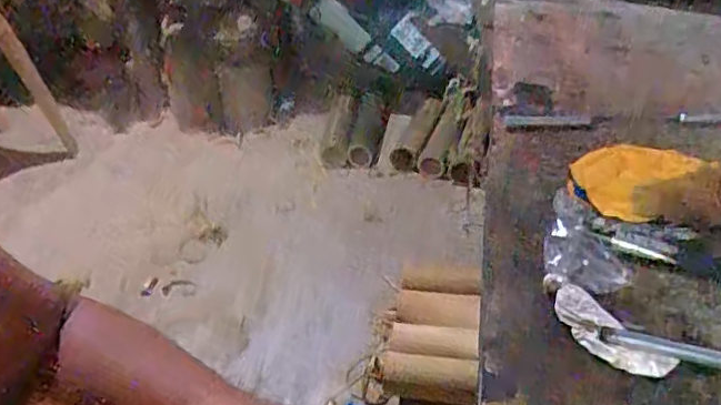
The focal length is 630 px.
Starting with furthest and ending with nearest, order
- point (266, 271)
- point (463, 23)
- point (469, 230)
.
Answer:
point (266, 271) → point (469, 230) → point (463, 23)

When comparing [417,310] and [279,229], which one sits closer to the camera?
[417,310]

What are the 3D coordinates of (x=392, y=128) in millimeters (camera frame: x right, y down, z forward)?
(87, -196, 1684)

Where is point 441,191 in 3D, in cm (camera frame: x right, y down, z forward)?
(19.4, -2.6, 149.4)

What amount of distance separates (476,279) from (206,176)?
36.99 inches

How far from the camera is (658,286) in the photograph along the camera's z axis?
1.614 ft

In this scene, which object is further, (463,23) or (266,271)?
(266,271)

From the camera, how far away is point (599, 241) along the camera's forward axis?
0.529 m

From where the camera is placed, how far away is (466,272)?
1.095m

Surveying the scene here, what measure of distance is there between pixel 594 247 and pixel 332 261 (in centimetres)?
102.9

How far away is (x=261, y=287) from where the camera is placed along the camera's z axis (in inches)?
60.40

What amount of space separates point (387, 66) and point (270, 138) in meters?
0.381

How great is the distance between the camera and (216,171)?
1749mm

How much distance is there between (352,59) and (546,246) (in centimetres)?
119.4

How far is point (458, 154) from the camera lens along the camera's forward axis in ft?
4.440

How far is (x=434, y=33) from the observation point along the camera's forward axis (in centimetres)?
140.3

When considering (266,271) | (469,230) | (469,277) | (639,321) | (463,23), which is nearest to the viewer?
(639,321)

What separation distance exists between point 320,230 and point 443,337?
597mm

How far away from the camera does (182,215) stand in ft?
5.013

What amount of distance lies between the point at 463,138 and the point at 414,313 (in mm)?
380

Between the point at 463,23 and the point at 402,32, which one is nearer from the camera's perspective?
the point at 463,23

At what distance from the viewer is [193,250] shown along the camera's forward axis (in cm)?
151.0

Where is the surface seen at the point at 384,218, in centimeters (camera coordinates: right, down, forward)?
(6.0, 3.7, 150.9)
